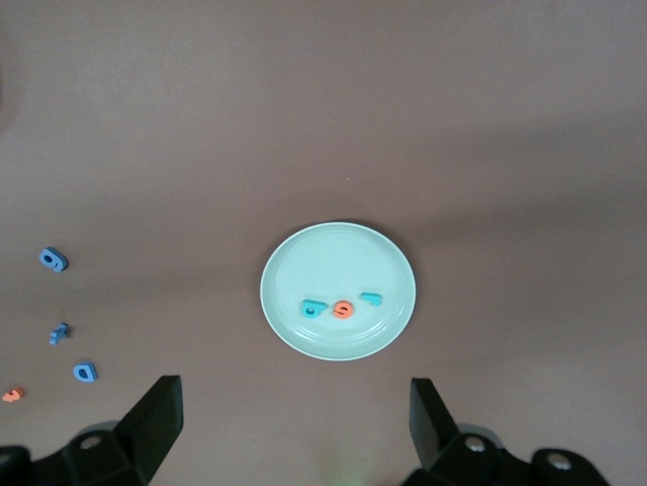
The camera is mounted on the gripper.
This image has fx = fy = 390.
Give your best guess for how wide the blue plate is. Give it in cm. A rough figure will do. Say it as you would aloud.

Twenty centimetres.

